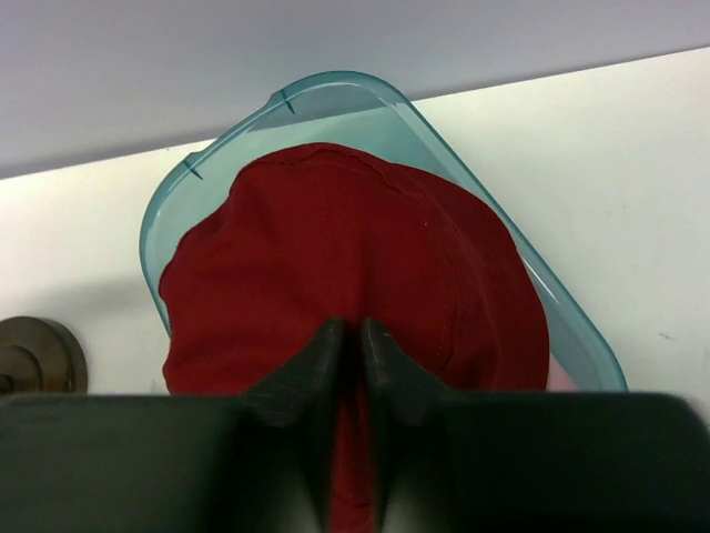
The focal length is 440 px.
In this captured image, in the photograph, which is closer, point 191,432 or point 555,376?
point 191,432

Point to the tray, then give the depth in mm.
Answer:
(231, 151), 374 mm

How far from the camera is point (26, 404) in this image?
34 millimetres

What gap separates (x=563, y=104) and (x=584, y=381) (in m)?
0.252

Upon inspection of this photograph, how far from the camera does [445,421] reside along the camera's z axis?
39 mm

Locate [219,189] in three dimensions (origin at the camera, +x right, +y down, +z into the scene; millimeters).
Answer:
(-117, -66, 381)

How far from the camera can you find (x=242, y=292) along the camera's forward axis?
6.20 inches

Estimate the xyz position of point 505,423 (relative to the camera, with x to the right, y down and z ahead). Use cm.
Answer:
(1.1, 1.2, 3.2)

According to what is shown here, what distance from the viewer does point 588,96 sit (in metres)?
0.386

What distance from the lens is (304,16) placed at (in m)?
0.322

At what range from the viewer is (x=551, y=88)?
1.297 feet

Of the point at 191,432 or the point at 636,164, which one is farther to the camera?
the point at 636,164

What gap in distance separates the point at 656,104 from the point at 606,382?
260 mm

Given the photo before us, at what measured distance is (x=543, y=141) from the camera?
386 millimetres

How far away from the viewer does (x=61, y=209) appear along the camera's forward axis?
0.495 m

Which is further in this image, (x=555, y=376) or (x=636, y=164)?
(x=636, y=164)

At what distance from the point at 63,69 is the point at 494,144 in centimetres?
37.7
